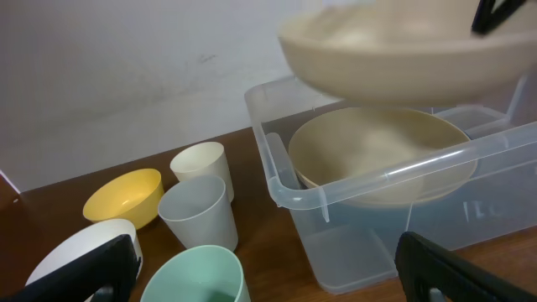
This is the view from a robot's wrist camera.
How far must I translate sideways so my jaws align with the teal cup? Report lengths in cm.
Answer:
left by 5.9 cm
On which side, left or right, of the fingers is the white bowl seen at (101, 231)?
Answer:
left
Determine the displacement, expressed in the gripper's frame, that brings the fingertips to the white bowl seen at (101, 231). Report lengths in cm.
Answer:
left by 22.1 cm, then down by 18.0 cm, then forward by 20.2 cm
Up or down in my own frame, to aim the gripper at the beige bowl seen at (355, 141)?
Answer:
down
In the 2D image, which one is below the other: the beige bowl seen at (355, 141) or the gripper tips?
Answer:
the gripper tips
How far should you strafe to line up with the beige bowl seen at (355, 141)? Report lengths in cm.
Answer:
right by 12.4 cm
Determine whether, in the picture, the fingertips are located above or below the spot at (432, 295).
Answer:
above
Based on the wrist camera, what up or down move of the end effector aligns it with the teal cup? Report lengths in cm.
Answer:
down by 12.8 cm
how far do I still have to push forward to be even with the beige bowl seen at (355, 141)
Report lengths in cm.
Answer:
around 29.1 cm
